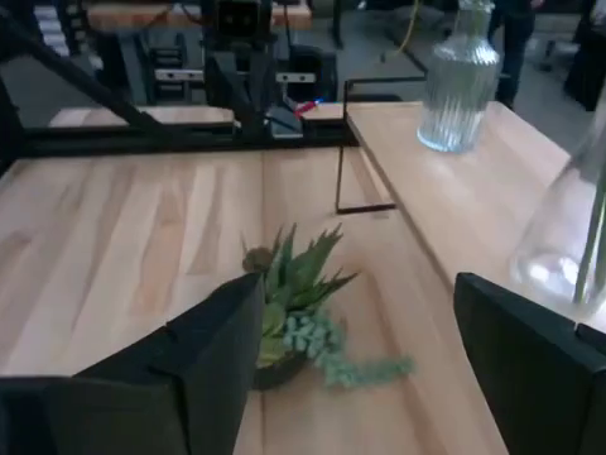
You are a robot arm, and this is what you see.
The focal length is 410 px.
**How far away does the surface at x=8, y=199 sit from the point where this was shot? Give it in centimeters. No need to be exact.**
About 58 cm.

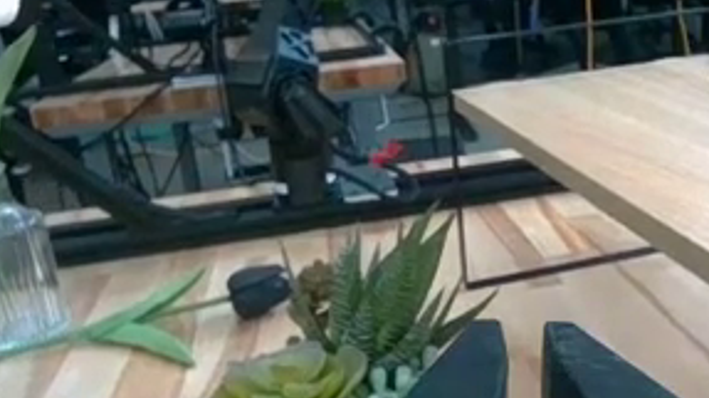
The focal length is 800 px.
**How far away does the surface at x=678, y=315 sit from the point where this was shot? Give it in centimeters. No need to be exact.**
About 50 cm.

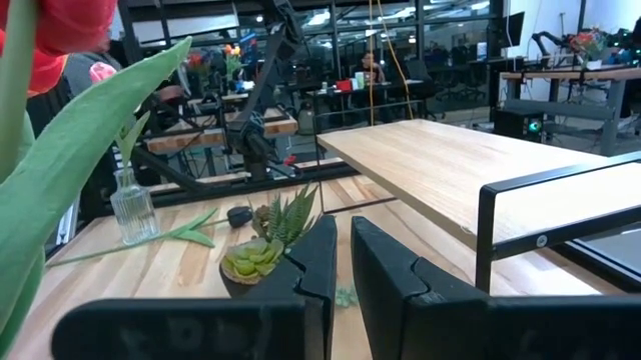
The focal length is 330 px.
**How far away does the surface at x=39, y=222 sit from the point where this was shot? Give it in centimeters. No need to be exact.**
About 7 cm.

